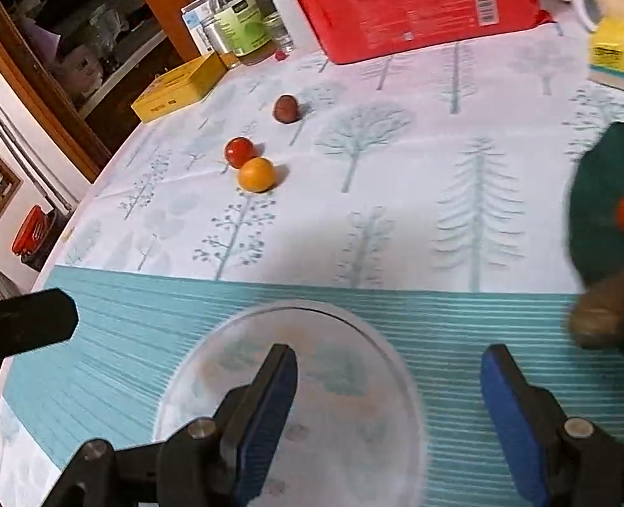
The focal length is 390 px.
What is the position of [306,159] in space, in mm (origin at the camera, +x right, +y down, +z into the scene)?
(-6, -91, 371)

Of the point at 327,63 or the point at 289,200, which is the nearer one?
the point at 289,200

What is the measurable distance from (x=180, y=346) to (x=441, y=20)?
0.438 meters

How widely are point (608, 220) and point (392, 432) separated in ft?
0.593

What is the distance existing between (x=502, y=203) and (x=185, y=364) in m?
0.267

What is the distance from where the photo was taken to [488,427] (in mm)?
170

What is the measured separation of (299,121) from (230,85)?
0.262 meters

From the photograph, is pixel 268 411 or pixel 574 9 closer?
pixel 268 411

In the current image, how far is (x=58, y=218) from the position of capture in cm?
135.2

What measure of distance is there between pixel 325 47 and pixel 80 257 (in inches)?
17.59

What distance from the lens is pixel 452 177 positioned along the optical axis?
0.910 ft

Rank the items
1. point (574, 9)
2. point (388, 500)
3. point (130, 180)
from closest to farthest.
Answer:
point (388, 500), point (574, 9), point (130, 180)

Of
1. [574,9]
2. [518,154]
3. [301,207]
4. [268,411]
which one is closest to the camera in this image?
[268,411]

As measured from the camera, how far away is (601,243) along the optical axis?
0.177 m

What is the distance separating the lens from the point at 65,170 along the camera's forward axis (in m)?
1.313

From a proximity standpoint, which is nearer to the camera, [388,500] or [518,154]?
[388,500]

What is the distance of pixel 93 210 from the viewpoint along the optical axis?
0.573m

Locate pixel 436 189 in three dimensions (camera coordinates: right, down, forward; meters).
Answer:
(0.092, -0.049, 0.278)

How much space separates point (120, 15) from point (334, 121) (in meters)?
1.736

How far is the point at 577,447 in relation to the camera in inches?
2.34

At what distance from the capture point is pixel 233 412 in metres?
0.090

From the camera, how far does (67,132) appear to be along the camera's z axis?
3.763ft

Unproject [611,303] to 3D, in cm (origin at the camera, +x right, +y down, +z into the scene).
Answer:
(11.8, 2.1, 12.0)
